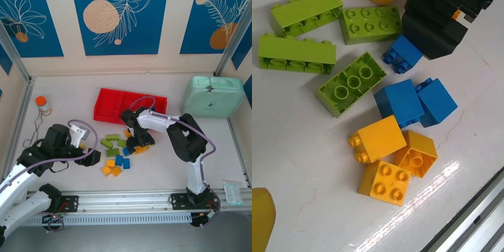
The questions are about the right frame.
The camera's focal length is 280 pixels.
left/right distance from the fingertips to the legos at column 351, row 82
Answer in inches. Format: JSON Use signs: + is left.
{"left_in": 2.2}
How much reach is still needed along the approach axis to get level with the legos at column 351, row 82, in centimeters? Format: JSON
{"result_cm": 18.0}
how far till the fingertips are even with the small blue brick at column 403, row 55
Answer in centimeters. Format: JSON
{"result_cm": 20.4}
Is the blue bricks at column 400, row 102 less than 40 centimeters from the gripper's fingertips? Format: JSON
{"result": true}
